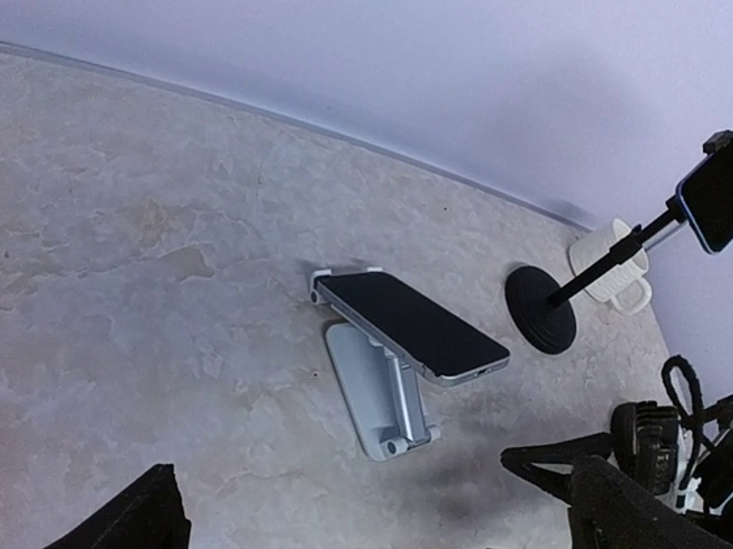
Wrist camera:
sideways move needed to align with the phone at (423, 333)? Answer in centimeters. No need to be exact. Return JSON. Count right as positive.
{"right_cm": 3}
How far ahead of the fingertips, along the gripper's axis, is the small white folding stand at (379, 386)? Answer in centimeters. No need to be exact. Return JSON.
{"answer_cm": 21}
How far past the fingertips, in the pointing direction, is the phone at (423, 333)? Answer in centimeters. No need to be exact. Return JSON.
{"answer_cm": 19}
